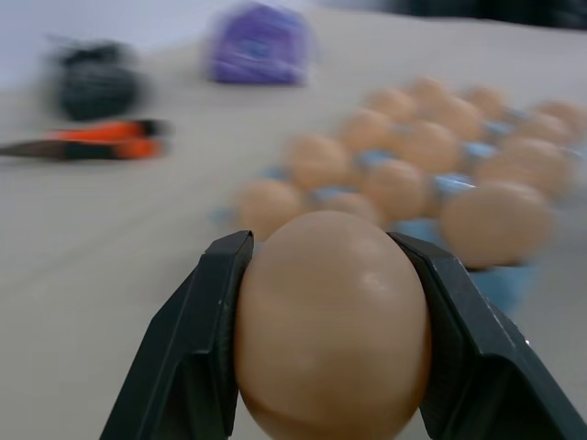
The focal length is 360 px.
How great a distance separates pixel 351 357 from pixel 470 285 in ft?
0.089

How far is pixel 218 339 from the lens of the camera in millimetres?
60

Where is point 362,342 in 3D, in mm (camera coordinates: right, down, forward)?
(12, 21, 62)

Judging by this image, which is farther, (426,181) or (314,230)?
(426,181)

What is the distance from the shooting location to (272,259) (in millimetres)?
73

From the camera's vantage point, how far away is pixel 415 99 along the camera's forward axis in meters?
0.323

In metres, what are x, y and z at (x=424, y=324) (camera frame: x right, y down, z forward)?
(0.024, 0.020, 0.067)

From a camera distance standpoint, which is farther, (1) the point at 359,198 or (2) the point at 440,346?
(1) the point at 359,198

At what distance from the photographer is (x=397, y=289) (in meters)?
0.068

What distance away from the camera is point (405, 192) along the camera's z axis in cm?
18.9

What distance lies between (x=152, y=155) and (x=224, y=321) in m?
0.301

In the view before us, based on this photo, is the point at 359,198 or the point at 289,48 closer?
the point at 359,198

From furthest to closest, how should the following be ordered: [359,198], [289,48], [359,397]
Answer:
[289,48], [359,198], [359,397]

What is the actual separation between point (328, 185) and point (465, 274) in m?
0.138

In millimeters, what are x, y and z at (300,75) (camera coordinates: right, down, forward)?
(9, -185, 457)

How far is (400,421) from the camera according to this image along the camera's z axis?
0.210 feet

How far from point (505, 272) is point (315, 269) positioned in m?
0.137

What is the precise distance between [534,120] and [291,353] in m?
0.263

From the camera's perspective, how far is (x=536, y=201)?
154mm

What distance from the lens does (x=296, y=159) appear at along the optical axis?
21.0 centimetres

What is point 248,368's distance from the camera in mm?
66

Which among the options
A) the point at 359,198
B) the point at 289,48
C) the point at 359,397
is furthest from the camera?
the point at 289,48

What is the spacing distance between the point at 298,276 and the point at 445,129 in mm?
252
